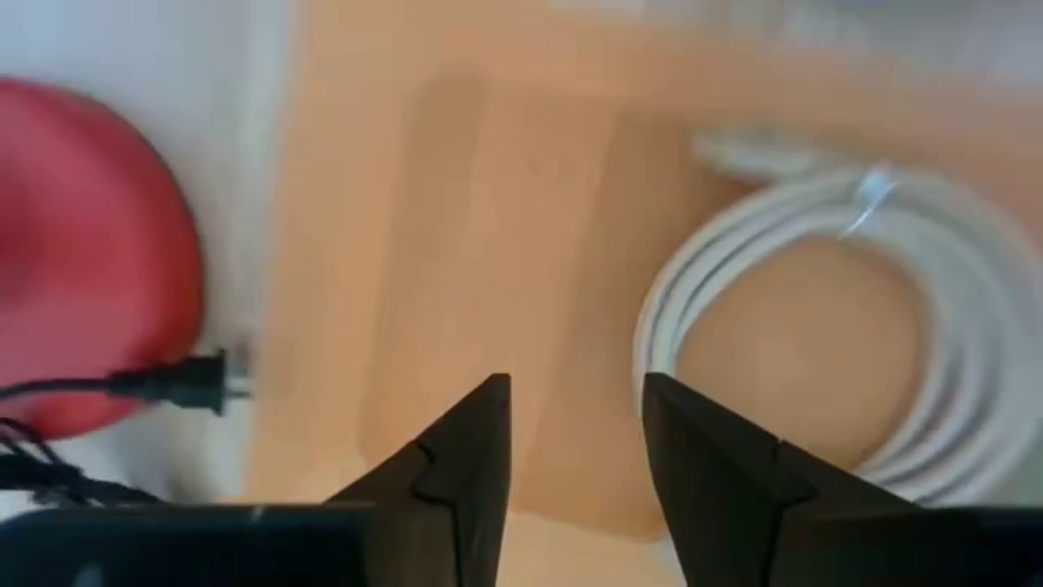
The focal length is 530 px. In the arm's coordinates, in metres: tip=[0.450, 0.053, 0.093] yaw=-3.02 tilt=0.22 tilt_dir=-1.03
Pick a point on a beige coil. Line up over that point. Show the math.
Beige coil: pixel (849, 326)
Spot straight below the gripper: (576, 312)
Error right in the image ≈ 0.099 m
Error up in the image ≈ -0.004 m
Image right, in the arm's axes = (cos(yaw), sin(yaw)) = (cos(-3.02), sin(-3.02)) = (-0.993, -0.121)
Image up, in the arm's axes = (-sin(yaw), cos(yaw)) = (0.121, -0.993)
Move = error right × image right + error up × image up = 0.099 × (-0.993, -0.121) + (-0.004) × (0.121, -0.993) = (-0.099, -0.008) m
New position = tip + move = (0.450, 0.053) + (-0.099, -0.008) = (0.351, 0.045) m
Distance to move = √((-0.099)² + (-0.008)²) = 0.099 m
Already lined up (within 0.02 m)? 0.099 ≥ 0.02, so no
